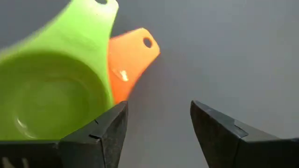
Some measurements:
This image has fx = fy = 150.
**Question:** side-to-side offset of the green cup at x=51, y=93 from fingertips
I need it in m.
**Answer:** 0.082 m to the left.

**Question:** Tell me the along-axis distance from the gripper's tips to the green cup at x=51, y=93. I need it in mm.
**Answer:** Roughly 6 mm.

